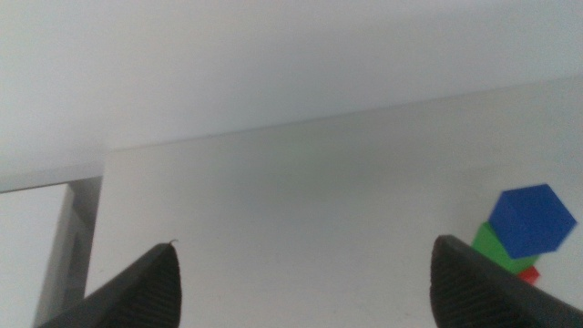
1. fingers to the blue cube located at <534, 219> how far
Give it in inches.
14.1 in
